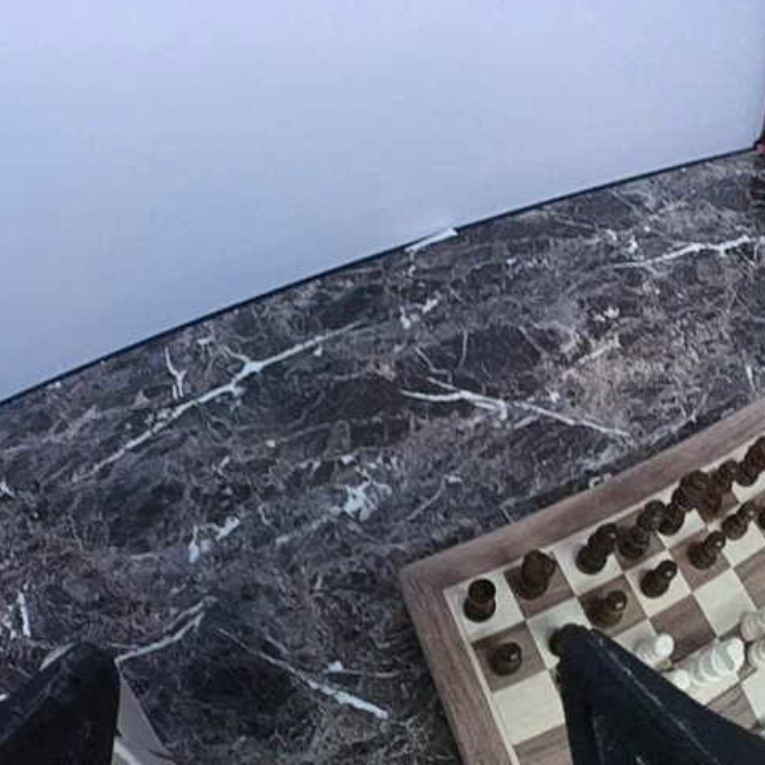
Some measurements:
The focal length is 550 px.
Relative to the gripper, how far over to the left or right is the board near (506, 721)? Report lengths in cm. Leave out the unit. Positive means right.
8.4
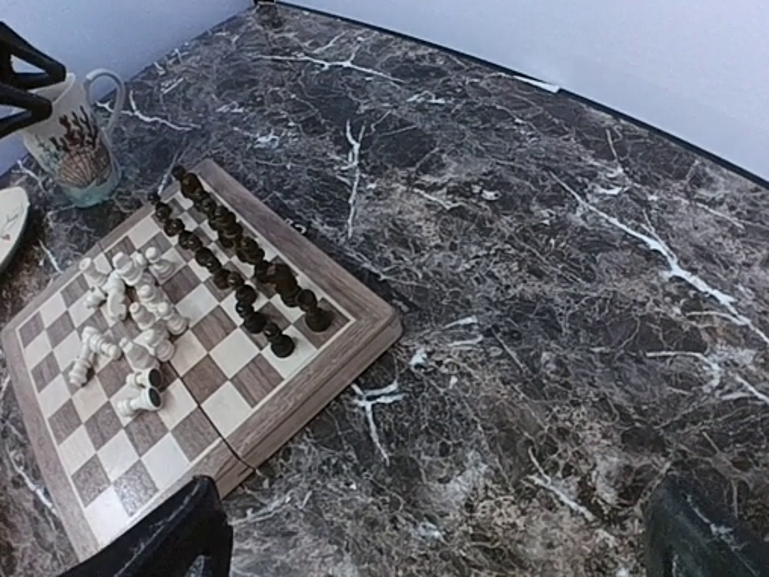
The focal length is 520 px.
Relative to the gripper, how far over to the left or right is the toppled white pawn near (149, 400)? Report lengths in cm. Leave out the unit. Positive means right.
-19.6
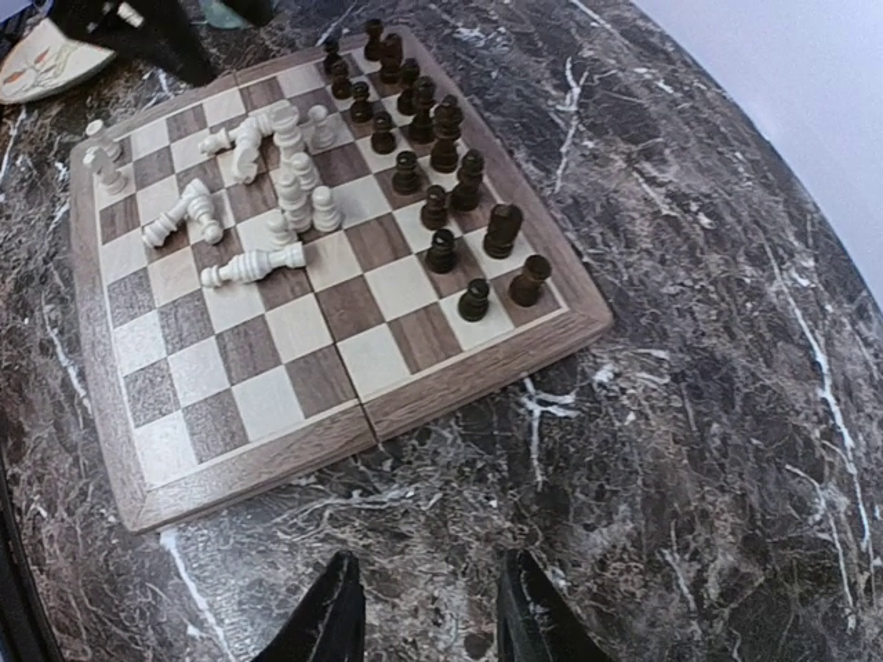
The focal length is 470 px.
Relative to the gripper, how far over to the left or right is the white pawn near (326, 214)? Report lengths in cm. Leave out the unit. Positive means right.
-5.7
